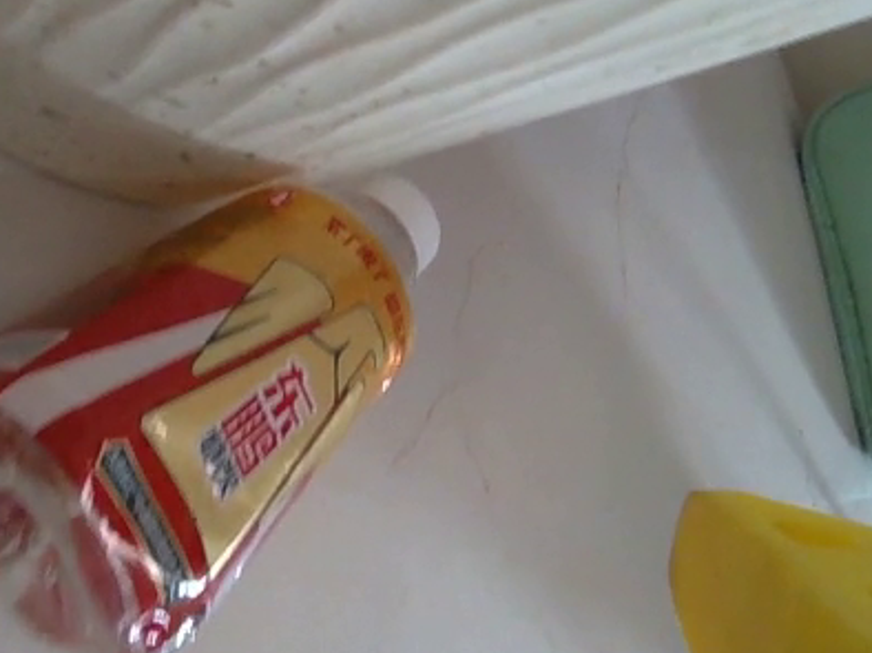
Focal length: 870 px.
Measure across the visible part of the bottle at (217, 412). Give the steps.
Physical size ~ 5.6 cm
Edge pixels: (129, 261), (277, 515)
Size in pixels = sqrt((277 - 129)**2 + (515 - 261)**2) = 294 px
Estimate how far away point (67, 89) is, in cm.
16.8
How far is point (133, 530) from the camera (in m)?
0.14
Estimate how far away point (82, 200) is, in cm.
20.9
